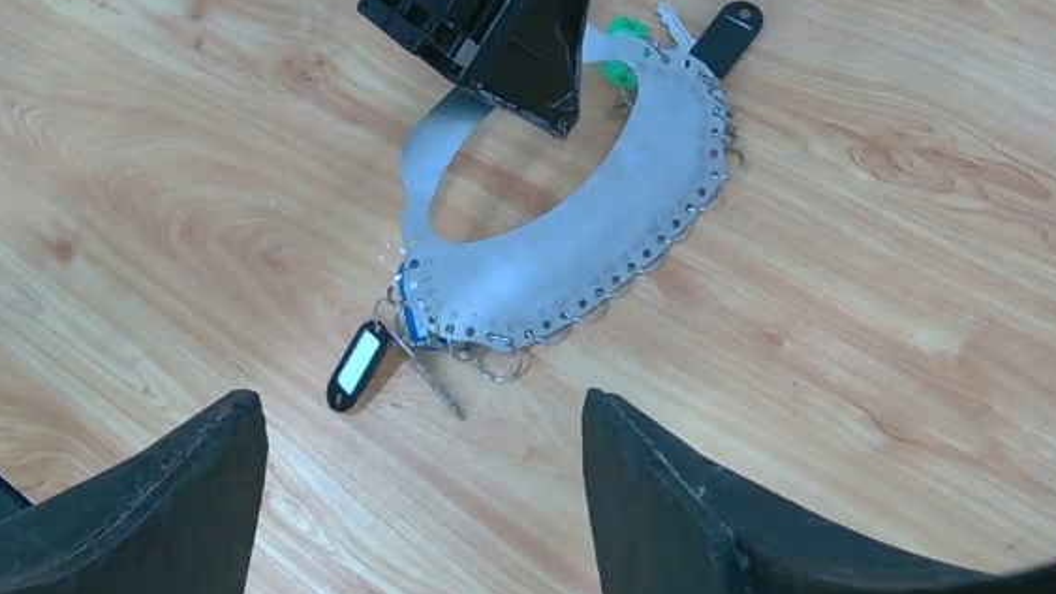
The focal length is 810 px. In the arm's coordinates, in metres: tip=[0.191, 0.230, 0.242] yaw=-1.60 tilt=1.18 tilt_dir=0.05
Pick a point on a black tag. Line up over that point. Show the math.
Black tag: at (359, 363)
Going straight down, the gripper lands at: (516, 497)
Offset right in the image ≈ -0.072 m
Offset up in the image ≈ 0.063 m
Image right, in the arm's axes = (cos(yaw), sin(yaw)) = (cos(-1.60), sin(-1.60)) = (-0.029, -1.000)
Image up, in the arm's axes = (-sin(yaw), cos(yaw)) = (1.000, -0.029)
Move = offset right × image right + offset up × image up = -0.072 × (-0.029, -1.000) + 0.063 × (1.000, -0.029) = (0.065, 0.070) m
Goal = tip + move = (0.191, 0.230) + (0.065, 0.070) = (0.256, 0.300) m
Distance to move = √(0.065² + 0.070²) = 0.096 m
Lined up already (within 0.02 m)? 0.096 ≥ 0.02, so no
